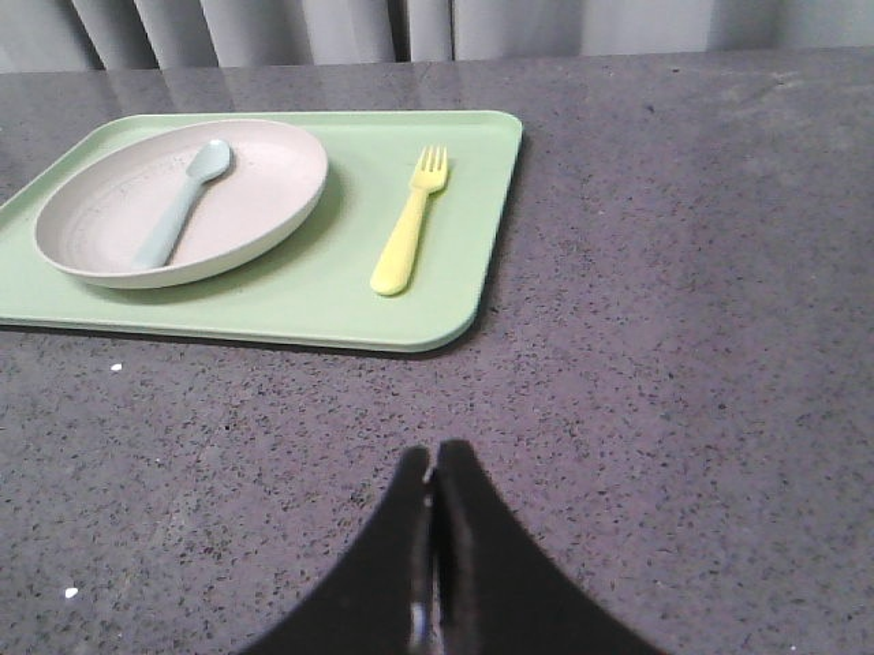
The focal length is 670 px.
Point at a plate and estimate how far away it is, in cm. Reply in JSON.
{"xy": [92, 225], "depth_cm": 47.9}
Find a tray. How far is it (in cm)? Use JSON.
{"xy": [305, 294], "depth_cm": 40.2}
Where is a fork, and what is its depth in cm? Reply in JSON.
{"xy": [389, 279], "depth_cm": 39.2}
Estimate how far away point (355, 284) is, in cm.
40.4
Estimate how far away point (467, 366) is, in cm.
34.4
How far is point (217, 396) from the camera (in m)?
0.349
